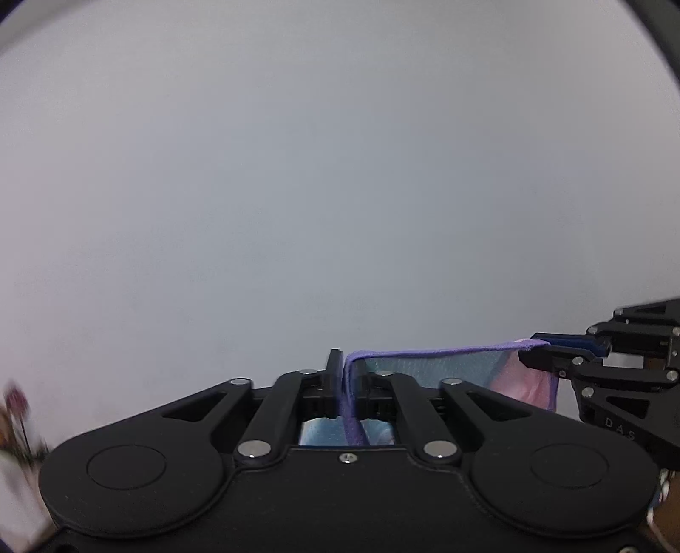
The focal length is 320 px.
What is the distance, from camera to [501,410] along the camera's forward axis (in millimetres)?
74

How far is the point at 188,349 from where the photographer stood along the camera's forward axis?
1.220 ft

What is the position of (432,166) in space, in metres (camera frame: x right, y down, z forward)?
(0.109, -0.146, 0.383)

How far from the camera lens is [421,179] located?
0.38m

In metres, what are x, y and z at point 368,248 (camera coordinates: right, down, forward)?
(0.024, -0.037, 0.386)

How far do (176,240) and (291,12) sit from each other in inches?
14.38

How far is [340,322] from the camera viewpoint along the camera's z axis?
1.281 feet

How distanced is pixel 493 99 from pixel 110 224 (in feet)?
1.92

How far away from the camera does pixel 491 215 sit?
401 mm

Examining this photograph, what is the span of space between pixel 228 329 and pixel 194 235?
12.6 cm

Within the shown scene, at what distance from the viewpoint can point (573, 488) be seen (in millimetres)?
36

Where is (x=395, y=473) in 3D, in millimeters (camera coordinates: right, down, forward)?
(9, 36, 50)

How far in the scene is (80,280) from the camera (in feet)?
1.12

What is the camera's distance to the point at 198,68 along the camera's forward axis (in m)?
0.33

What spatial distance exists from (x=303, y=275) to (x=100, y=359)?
13.78 inches

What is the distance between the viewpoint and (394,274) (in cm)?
39.3

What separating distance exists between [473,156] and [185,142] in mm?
387

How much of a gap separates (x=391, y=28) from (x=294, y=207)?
1.012 ft
